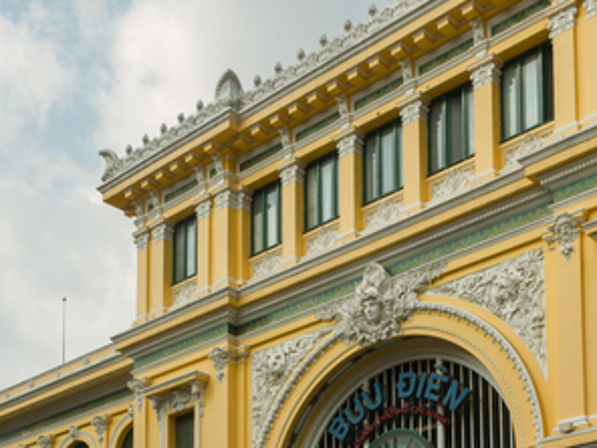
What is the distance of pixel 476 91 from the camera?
95.9ft

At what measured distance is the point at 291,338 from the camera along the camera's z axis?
32.1 meters

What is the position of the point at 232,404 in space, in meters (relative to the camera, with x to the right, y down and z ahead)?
(-1.48, 4.08, 32.92)

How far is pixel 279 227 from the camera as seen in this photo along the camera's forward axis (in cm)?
3400

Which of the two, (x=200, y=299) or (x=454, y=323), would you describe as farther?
(x=200, y=299)

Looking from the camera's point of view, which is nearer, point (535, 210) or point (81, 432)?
point (535, 210)

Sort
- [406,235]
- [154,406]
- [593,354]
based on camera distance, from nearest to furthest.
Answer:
[593,354] → [406,235] → [154,406]

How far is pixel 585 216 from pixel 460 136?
4.99 metres

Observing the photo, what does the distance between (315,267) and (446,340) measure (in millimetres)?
4253

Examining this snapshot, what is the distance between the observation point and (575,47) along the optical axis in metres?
27.0

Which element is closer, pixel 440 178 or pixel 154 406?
pixel 440 178

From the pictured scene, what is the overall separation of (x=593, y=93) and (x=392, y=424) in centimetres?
813

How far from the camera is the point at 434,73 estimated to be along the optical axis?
99.8 feet

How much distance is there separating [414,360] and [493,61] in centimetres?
624

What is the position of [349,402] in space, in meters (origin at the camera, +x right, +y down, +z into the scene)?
(1.09, 3.80, 30.95)

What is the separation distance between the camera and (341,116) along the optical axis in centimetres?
3252

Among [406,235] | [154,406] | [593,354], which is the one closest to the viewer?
[593,354]

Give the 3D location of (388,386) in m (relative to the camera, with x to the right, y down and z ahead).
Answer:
(1.86, 3.37, 30.21)

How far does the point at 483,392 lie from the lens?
91.9ft

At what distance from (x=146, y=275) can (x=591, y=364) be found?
50.8 ft

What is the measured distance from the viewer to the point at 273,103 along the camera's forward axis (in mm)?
33844

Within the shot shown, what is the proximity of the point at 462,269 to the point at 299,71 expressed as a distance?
745 cm

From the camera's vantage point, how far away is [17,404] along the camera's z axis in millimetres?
43586
